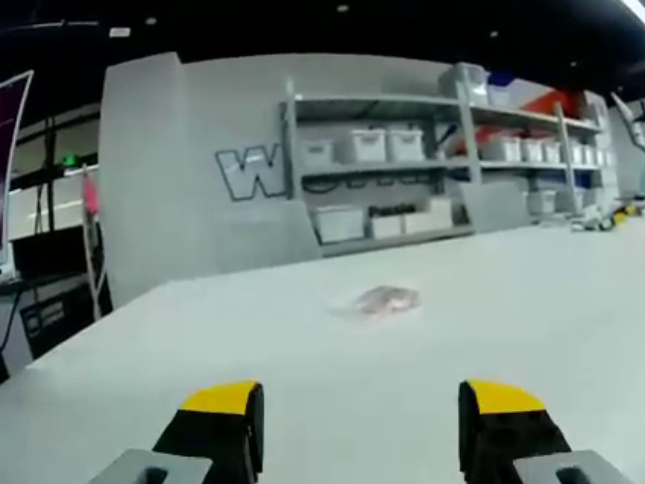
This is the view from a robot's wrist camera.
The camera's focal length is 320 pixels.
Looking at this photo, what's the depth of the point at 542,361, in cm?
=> 20.5 cm
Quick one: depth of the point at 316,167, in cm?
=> 222.3 cm
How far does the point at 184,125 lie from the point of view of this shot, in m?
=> 2.428 m
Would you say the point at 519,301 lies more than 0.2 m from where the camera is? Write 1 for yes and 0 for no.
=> 1
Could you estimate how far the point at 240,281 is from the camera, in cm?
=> 93.6 cm
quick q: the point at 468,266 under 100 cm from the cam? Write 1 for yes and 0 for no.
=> 1
